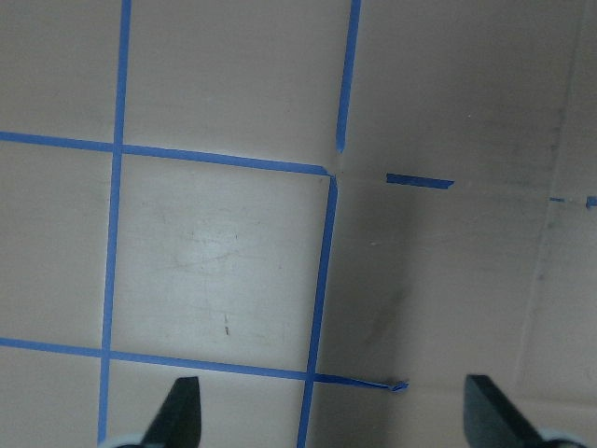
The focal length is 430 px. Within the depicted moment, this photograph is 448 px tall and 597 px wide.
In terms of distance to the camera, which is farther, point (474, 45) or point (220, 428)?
point (220, 428)

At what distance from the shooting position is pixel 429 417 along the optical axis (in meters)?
0.506

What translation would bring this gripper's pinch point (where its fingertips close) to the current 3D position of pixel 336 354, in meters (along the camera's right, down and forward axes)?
(0.027, 0.092, 0.337)

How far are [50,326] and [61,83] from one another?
10.76 inches

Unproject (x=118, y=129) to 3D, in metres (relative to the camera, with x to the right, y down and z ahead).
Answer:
(-0.200, -0.102, 0.467)

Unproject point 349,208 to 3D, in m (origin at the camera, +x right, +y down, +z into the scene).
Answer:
(0.052, -0.016, 0.476)

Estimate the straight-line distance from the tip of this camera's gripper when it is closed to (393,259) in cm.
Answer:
33.5

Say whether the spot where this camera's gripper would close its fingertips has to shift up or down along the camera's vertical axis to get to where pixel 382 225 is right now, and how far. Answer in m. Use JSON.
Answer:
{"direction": "up", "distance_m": 0.056}

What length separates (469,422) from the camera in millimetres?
141

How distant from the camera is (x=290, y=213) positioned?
0.477m

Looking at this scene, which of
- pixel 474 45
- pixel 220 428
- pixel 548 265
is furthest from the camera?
pixel 220 428

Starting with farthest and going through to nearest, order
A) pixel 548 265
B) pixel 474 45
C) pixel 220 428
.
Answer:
1. pixel 220 428
2. pixel 548 265
3. pixel 474 45

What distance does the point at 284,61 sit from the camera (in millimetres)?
456

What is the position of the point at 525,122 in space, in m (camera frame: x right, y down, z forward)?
(0.238, -0.108, 0.461)

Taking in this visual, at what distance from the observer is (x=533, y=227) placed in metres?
0.475

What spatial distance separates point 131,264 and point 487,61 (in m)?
0.446

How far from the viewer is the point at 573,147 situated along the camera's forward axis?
1.520ft

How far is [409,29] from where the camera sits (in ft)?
1.477

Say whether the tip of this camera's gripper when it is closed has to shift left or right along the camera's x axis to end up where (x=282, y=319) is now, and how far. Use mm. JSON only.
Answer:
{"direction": "left", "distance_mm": 35}

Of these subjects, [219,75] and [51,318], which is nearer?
[219,75]

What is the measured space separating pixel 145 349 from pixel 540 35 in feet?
1.812

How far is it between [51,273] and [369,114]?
39.8 centimetres

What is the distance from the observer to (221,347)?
49.9 cm

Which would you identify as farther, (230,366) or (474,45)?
(230,366)

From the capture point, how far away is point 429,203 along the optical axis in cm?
47.3

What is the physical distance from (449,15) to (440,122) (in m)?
0.109

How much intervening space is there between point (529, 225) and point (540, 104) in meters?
0.130
